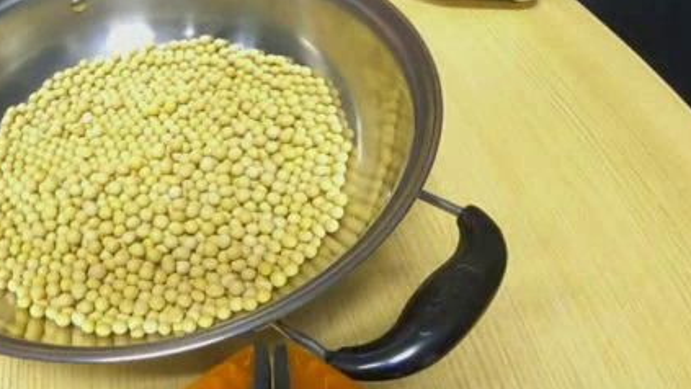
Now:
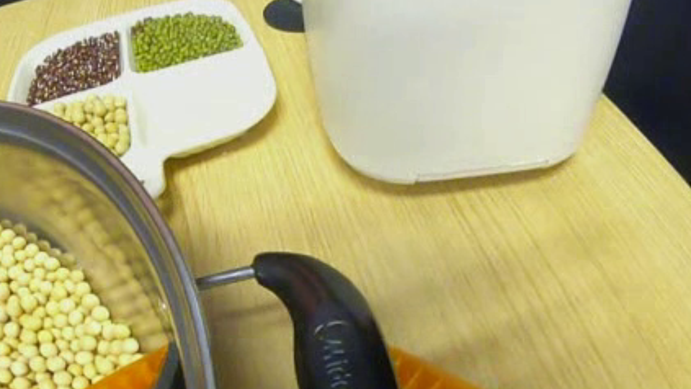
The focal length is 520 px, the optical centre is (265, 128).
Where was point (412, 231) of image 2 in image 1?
[457, 28]
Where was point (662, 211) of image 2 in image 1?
[591, 38]
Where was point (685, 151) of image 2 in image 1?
hidden
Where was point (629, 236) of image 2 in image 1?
[571, 42]
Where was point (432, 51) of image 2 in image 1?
out of view
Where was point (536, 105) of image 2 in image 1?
out of view
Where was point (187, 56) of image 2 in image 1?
out of view
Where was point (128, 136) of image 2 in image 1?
out of view
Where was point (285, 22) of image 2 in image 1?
out of view
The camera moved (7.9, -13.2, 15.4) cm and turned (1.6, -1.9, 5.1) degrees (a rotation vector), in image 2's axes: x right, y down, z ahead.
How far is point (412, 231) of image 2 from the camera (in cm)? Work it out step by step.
Same point in image 1: (457, 28)
Lens distortion: too large to triangulate
Depth by eye ≈ 19.2 cm
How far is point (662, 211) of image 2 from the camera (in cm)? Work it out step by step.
Same point in image 1: (591, 38)
Lens distortion: too large to triangulate
Depth by eye ≈ 17.7 cm
